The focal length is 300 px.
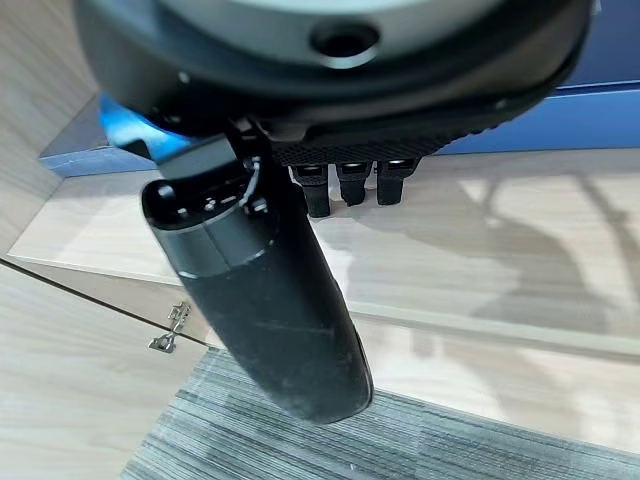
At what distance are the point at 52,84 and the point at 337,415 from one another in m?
0.541

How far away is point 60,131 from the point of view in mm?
418

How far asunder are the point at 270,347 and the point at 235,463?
0.700 m

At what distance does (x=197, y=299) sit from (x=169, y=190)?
0.080 feet

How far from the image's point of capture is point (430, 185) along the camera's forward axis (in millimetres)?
176

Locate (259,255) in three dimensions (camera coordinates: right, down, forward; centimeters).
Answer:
(-1.3, 0.1, 6.4)

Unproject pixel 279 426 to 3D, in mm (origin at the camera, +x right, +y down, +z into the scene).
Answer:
(-81, 365, 621)

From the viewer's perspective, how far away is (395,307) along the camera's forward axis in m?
0.147

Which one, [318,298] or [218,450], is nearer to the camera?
[318,298]

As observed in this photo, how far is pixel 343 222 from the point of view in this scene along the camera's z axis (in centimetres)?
18.6

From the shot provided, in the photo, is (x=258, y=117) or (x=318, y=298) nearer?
(x=258, y=117)

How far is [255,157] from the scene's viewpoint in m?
0.061

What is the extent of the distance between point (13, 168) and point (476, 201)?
20.43 inches

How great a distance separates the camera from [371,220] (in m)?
0.179

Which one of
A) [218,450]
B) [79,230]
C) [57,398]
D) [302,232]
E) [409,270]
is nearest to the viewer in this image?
[302,232]

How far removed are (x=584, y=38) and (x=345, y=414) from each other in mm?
105

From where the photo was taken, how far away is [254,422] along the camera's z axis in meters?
0.642

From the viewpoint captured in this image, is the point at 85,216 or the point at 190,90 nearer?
the point at 190,90

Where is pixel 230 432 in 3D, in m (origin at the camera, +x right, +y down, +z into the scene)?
(-0.190, 0.394, 0.649)

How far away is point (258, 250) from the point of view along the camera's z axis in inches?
2.49

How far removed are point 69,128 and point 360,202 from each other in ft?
1.489

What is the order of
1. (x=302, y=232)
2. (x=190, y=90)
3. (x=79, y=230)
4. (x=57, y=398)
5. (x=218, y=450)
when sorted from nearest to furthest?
(x=190, y=90), (x=302, y=232), (x=79, y=230), (x=57, y=398), (x=218, y=450)

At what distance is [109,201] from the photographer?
1.044 ft
